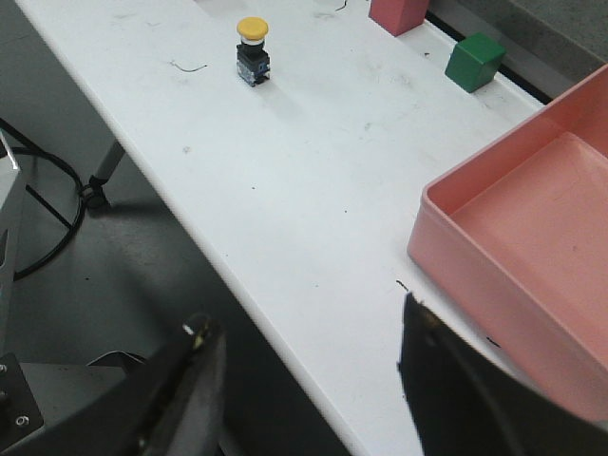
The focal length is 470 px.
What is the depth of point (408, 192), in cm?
53.2
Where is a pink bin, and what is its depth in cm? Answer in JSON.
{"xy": [509, 237], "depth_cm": 50.0}
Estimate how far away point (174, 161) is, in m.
0.530
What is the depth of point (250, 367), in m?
1.121
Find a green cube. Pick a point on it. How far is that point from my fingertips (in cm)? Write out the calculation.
Where the fingertips would meet: pixel (313, 345), depth ≈ 11.7 cm
Green cube: pixel (476, 59), depth ≈ 58.8 cm
Forward = object depth - fingertip depth = 58.8 - 11.7 = 47.1 cm
Right of the fingertips ≈ 21.6 cm
Down from the fingertips ≈ -22.8 cm
Straight-line distance = √(forward² + right² + down²) = √(47.1² + 21.6² + (-22.8)²) = 56.6 cm
